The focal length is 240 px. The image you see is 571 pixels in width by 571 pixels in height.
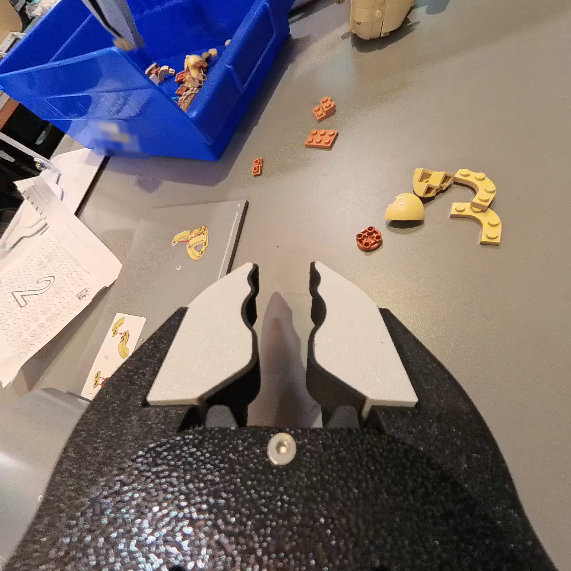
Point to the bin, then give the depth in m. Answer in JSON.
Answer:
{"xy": [235, 102], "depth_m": 0.218}

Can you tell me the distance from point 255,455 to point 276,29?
0.339 m

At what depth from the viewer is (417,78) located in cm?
18.8

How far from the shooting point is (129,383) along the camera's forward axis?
0.215 feet

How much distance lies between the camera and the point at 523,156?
14.0 cm

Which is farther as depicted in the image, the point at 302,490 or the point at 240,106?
the point at 240,106

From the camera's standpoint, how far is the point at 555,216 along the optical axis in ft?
0.408

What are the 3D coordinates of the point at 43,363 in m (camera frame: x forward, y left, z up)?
(0.232, 0.235, -0.076)

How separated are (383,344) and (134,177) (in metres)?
0.341

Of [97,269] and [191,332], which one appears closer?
[191,332]

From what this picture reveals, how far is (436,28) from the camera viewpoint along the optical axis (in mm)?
198

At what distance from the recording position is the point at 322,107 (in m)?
0.207

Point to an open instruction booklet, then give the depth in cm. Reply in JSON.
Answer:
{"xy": [191, 238], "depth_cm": 21.5}

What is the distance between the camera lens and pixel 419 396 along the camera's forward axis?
0.063 m

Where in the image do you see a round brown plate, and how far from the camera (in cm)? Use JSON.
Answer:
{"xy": [369, 238], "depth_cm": 15.6}

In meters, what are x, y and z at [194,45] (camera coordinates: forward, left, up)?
(0.338, 0.129, 0.339)

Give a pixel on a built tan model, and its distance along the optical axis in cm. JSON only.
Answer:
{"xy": [376, 18], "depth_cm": 19.9}

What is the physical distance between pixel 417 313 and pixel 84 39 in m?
0.522

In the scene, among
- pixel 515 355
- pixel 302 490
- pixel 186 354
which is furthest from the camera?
pixel 515 355

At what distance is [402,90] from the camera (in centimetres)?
18.9

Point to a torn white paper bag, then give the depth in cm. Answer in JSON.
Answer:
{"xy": [46, 284], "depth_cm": 26.4}

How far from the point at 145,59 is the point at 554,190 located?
0.544m
